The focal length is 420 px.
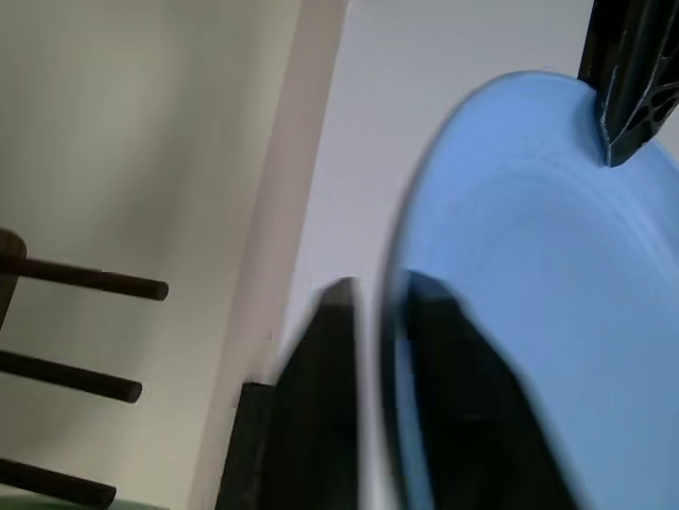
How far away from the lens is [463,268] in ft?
0.405

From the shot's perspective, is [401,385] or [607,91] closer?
[401,385]

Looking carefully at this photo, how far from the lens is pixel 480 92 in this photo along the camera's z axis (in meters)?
0.132

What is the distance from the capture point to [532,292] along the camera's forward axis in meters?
0.143

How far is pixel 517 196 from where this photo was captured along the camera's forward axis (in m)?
0.145

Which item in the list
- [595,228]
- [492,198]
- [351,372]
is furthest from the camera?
[595,228]

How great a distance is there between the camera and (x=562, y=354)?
5.62 inches

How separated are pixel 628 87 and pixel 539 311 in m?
0.089

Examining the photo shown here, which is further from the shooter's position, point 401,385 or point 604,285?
point 604,285

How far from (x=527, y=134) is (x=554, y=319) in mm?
65

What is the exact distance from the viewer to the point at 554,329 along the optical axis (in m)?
0.144

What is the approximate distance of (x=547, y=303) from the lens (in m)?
0.146

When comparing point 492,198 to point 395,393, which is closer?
point 395,393

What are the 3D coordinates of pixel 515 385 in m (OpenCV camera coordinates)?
(0.029, 0.021, 0.068)

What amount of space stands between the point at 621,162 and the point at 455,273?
0.338ft

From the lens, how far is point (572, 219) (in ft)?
0.531

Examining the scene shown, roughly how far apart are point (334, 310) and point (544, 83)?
120 mm

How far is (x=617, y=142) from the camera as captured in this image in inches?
6.29

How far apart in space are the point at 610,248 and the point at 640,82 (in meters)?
0.064

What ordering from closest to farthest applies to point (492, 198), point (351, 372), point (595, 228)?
point (351, 372) → point (492, 198) → point (595, 228)

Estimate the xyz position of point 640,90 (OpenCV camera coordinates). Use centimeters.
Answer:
(11.2, -6.0, 15.1)

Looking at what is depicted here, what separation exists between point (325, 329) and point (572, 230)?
12.9cm

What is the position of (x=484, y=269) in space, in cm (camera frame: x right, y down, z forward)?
(4.7, 0.5, 13.0)
